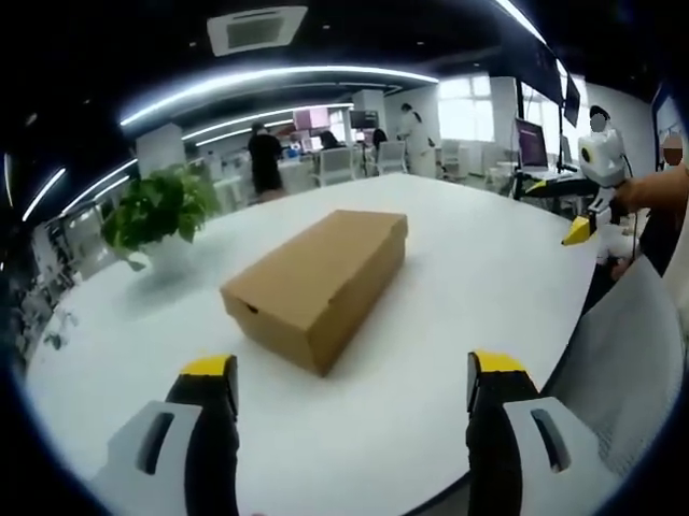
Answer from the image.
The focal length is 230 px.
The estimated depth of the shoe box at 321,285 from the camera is 25 centimeters.
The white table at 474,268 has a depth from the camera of 39 centimeters.
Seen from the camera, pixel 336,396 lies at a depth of 22 centimeters.
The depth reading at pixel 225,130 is 457 centimeters.
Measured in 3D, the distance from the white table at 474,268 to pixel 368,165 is 365 centimeters.
